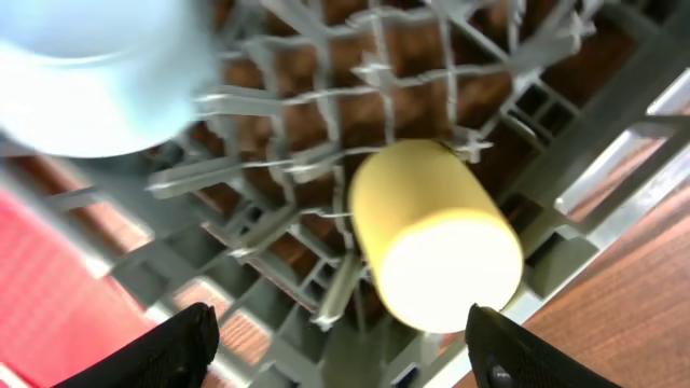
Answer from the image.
What planar nudge makes the fingers point straight at the cup at (437, 237) (mm)?
=> Approximately 35 millimeters to the right and 2 millimeters up.
How far in front of the end effector tip, along its axis, is the cup at (437, 237) (mm)?
=> 40 millimeters forward.
